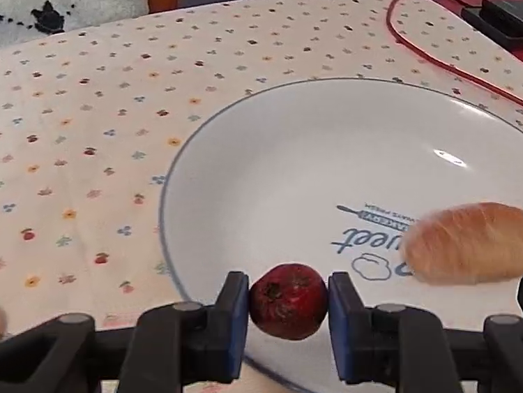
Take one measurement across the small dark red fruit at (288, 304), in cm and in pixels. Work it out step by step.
Real span ≈ 2.2 cm
Opposite edges: (288, 263), (288, 340)
Span in pixels = 340 - 263 = 77 px
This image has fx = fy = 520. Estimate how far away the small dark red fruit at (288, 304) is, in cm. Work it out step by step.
Depth = focal length * real span / span in pixels = 520 * 2.2 / 77 = 14.9 cm
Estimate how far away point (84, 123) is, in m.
0.33
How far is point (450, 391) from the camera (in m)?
0.07
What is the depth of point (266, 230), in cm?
25.5
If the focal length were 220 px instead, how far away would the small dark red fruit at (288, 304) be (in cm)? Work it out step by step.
Depth = focal length * real span / span in pixels = 220 * 2.2 / 77 = 6.3 cm
